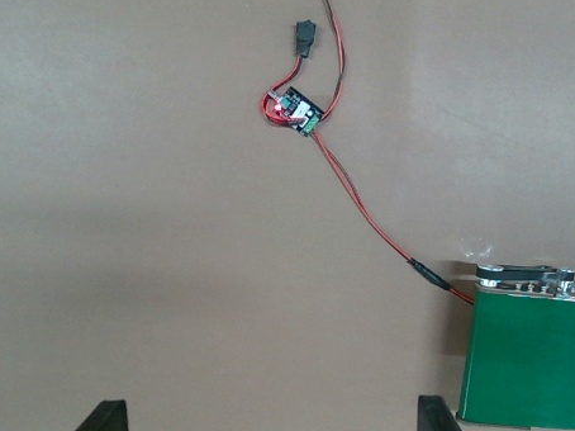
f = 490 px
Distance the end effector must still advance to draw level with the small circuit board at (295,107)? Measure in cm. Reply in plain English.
Looks like 40.0 cm.
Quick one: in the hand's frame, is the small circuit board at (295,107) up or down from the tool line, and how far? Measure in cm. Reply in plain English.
It's 15.8 cm up.
